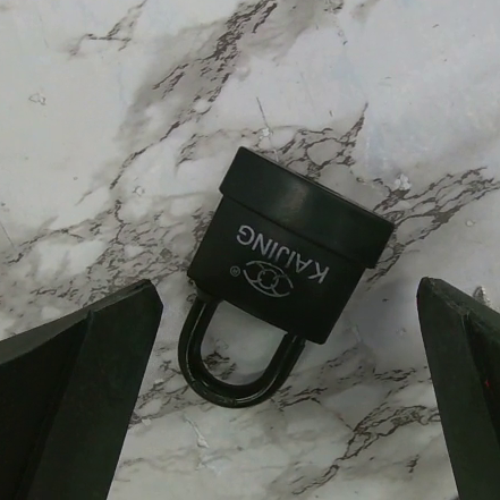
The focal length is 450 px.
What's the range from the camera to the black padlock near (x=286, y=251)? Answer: Looks like 140 millimetres.
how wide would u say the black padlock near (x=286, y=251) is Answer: Maybe 51 millimetres.
